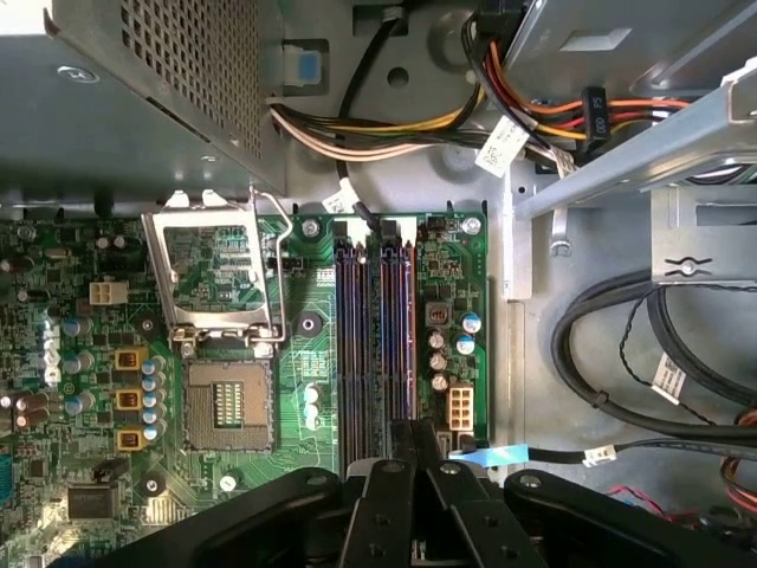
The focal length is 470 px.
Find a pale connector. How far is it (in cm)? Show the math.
Location: (459, 408)
Opposite edges: (460, 386), (460, 431)
Size in the image = 431 - 386 = 45 px
Real size ≈ 1.9 cm
Distance from the camera = focal length · real size / size in the image = 470 · 1.9 / 45 = 19.8 cm
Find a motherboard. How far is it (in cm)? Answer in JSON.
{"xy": [71, 392], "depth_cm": 21.5}
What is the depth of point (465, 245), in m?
0.21
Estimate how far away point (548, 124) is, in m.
0.18
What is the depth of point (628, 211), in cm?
21.7
